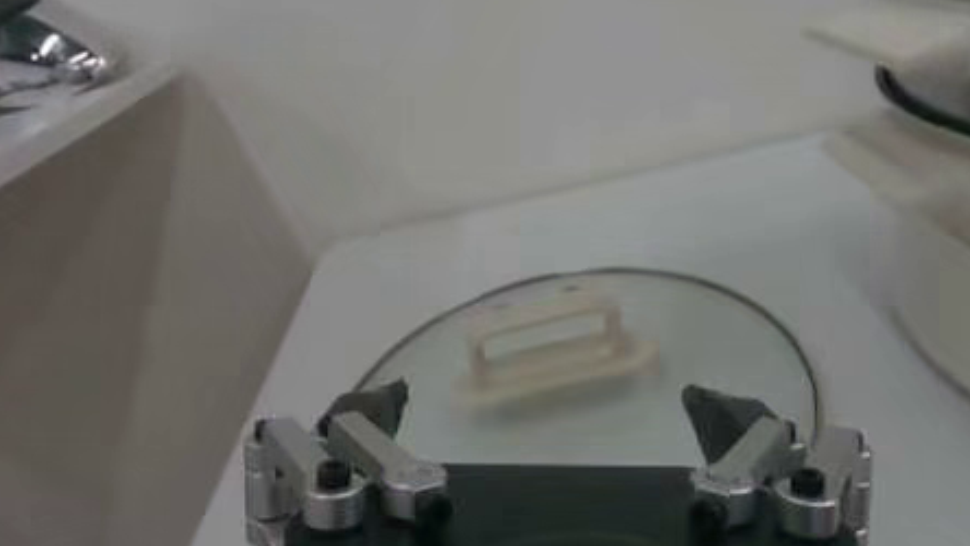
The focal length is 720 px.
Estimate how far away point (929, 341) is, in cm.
36.8
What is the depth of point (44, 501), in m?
0.823
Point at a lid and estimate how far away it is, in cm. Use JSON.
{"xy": [547, 372], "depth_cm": 39.8}
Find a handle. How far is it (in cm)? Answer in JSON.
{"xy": [944, 40], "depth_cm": 25.2}
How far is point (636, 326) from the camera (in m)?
0.466
